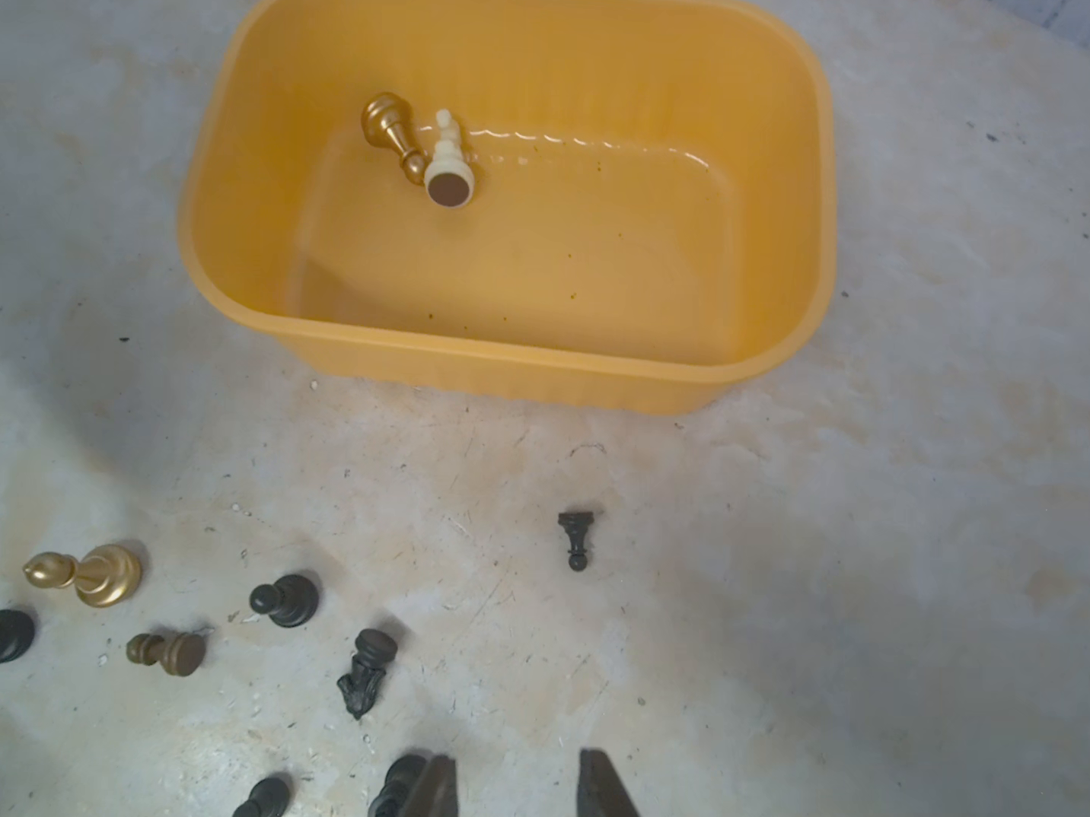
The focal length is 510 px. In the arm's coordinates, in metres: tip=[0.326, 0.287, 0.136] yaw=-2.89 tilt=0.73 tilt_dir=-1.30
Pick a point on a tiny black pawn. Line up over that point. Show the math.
Tiny black pawn: pixel (262, 811)
Going straight down, the gripper lands at: (528, 676)
Gap right in the picture ~ -0.100 m
Gap up in the picture ~ -0.043 m
Picture right, in the arm's axes = (cos(yaw), sin(yaw)) = (cos(-2.89), sin(-2.89)) = (-0.969, -0.249)
Picture up, in the arm's axes = (-sin(yaw), cos(yaw)) = (0.249, -0.969)
Move = gap right * picture right + gap up * picture up = -0.100 * (-0.969, -0.249) + (-0.043) * (0.249, -0.969) = (0.086, 0.067) m
Goal = tip + move = (0.326, 0.287) + (0.086, 0.067) = (0.412, 0.354) m
Distance to move = sqrt(0.086**2 + 0.067**2) = 0.109 m
Lined up before moving (within 0.02 m)? 0.109 >= 0.02, so no
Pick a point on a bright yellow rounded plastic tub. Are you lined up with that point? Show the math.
Bright yellow rounded plastic tub: pixel (627, 275)
Going straight down, the gripper lands at: (528, 676)
Gap right in the picture ~ 0.049 m
Gap up in the picture ~ 0.173 m
Picture right, in the arm's axes = (cos(yaw), sin(yaw)) = (cos(-2.89), sin(-2.89)) = (-0.969, -0.249)
Picture up, in the arm's axes = (-sin(yaw), cos(yaw)) = (0.249, -0.969)
Move = gap right * picture right + gap up * picture up = 0.049 * (-0.969, -0.249) + 0.173 * (0.249, -0.969) = (-0.004, -0.180) m
Goal = tip + move = (0.326, 0.287) + (-0.004, -0.180) = (0.322, 0.107) m
Distance to move = sqrt((-0.004)**2 + (-0.180)**2) = 0.180 m
Lined up (within 0.02 m)? 0.180 >= 0.02, so no
